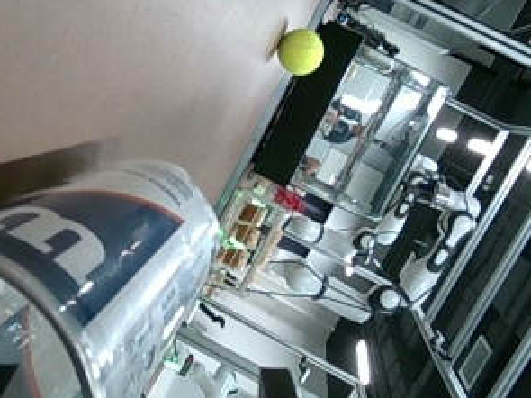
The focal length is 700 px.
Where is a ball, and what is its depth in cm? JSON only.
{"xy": [299, 47], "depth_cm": 100.8}
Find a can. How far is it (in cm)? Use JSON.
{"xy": [67, 285], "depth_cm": 15.1}
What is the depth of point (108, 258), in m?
0.172
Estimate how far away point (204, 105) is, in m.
0.596
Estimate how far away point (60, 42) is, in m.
0.221
